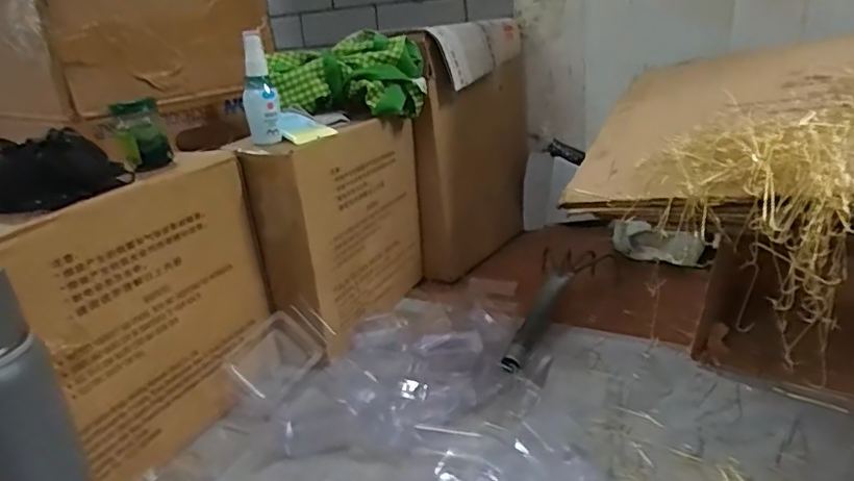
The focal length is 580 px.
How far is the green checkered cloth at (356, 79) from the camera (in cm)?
77.7
